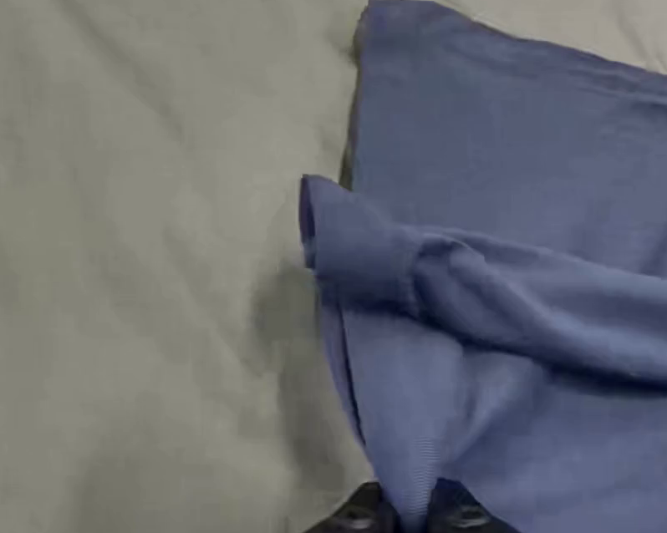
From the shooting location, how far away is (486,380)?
14.7cm

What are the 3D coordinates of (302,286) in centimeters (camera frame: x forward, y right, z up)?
(17.7, -1.1, -0.8)

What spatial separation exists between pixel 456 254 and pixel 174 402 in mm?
106

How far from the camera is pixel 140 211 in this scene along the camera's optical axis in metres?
0.191

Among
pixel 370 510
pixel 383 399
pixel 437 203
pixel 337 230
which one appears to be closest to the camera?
pixel 370 510

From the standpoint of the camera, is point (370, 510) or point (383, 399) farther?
point (383, 399)

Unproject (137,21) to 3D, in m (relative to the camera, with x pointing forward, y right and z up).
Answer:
(0.273, -0.133, 0.159)

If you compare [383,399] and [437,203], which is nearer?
[383,399]

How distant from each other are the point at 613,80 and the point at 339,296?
24.0 cm

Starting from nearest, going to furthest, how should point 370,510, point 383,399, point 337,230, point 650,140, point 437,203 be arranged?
point 370,510 → point 383,399 → point 337,230 → point 437,203 → point 650,140

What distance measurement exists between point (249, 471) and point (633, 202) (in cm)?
21.1

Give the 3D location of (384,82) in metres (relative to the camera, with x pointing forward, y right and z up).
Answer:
(0.242, 0.026, 0.099)

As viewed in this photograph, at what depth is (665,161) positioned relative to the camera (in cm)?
22.3

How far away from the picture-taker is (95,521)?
4.99 inches

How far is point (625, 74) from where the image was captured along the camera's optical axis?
10.34 inches

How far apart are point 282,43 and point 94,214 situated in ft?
0.480

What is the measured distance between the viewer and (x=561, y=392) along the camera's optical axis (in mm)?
150

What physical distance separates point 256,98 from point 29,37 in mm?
194

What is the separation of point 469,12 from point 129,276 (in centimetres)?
28.4

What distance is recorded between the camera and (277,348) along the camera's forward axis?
164 millimetres

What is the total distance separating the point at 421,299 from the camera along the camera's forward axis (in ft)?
0.509

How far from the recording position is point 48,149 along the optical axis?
8.26 inches
